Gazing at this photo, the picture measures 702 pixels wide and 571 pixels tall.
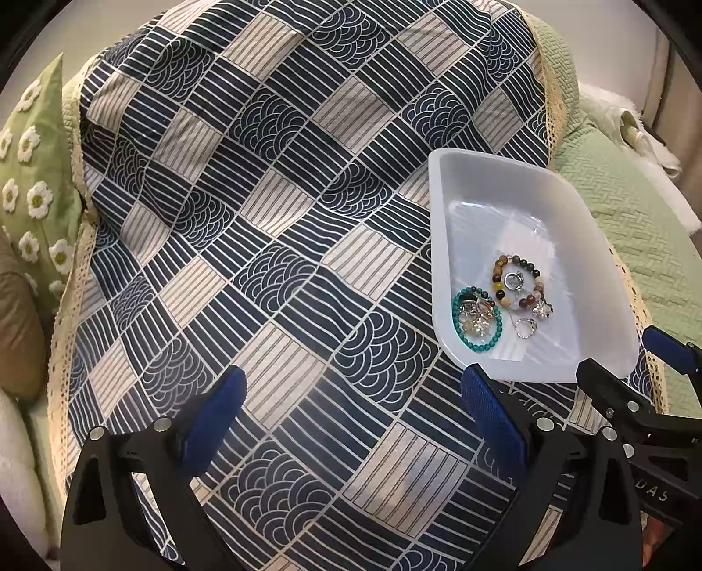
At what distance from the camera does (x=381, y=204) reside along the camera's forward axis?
0.334 metres

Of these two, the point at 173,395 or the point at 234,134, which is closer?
the point at 173,395

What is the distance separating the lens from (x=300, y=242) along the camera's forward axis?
0.299 metres

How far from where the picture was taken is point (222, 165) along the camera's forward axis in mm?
281

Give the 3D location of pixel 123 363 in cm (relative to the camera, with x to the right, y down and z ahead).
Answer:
(-25.6, 8.0, 21.9)

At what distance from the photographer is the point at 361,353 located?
0.225m

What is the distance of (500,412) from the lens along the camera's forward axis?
75 mm

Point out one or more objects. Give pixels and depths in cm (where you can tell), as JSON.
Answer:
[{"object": "green daisy cushion", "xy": [31, 175]}, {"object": "blue patterned cloth", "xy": [272, 229], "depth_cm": 31.8}]

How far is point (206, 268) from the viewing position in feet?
0.948

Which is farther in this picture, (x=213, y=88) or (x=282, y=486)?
(x=213, y=88)

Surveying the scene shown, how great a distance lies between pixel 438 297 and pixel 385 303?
0.081 meters

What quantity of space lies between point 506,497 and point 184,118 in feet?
1.648

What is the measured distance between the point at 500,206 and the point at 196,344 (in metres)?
0.408

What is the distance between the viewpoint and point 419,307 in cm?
24.9

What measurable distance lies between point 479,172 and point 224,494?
44.2 cm

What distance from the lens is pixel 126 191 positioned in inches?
10.35

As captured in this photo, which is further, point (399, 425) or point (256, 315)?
point (256, 315)

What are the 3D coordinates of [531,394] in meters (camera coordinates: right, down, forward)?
(0.157, 0.089, 0.185)
